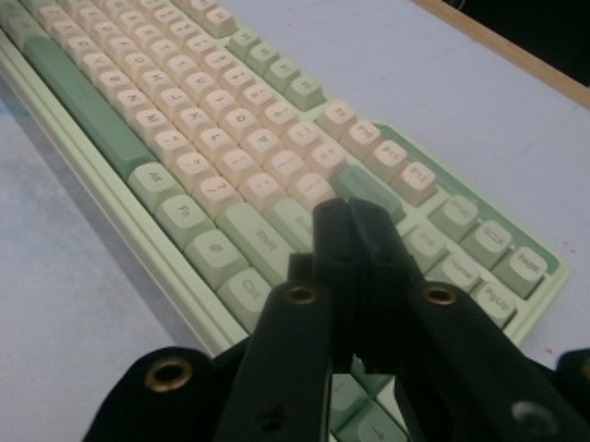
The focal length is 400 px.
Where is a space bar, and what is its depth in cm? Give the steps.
Pixel: (115, 140)
Edge pixels: (72, 114), (98, 93)
Span in pixels = √((98 − 72)² + (114 − 93)²) = 33 px
True span ≈ 1.7 cm
Depth = focal length × true span / span in pixels = 400 × 1.7 / 33 = 20.6 cm
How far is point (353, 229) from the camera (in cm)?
8.9
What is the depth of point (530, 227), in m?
0.253
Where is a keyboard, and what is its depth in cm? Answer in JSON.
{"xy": [207, 140], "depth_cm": 19.8}
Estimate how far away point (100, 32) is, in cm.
23.7
